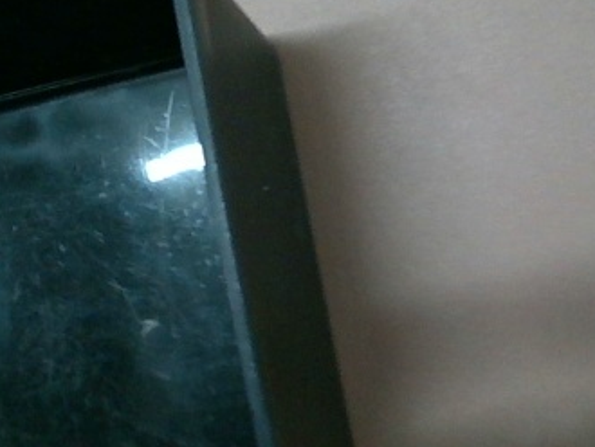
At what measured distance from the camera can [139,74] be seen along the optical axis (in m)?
0.27

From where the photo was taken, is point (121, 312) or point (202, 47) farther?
point (121, 312)

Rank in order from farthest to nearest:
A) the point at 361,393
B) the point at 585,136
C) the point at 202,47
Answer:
the point at 361,393 → the point at 585,136 → the point at 202,47

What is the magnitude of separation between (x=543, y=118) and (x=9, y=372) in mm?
222

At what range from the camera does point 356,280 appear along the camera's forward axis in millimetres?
252

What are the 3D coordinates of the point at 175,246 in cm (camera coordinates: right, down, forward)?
(-4.4, 0.8, 26.5)

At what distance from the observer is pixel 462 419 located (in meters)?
0.24

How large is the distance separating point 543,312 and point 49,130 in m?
0.20

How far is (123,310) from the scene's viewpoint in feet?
0.89

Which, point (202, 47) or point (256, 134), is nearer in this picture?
point (202, 47)

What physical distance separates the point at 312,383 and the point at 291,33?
12.8cm

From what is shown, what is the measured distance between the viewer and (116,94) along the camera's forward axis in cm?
27.0

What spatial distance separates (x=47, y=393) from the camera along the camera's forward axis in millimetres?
280

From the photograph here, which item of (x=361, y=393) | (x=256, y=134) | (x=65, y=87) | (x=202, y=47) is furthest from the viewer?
(x=65, y=87)

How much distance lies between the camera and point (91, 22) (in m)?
0.22

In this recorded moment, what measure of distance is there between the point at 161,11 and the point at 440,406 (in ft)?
0.53

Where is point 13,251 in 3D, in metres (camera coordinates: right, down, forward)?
(-0.107, 0.011, 0.283)

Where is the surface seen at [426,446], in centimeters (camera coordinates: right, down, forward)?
(4.6, 7.9, 24.5)

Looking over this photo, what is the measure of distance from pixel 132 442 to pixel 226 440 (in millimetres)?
37

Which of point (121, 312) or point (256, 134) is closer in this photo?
point (256, 134)

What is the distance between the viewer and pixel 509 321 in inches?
9.29

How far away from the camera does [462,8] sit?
0.24 m
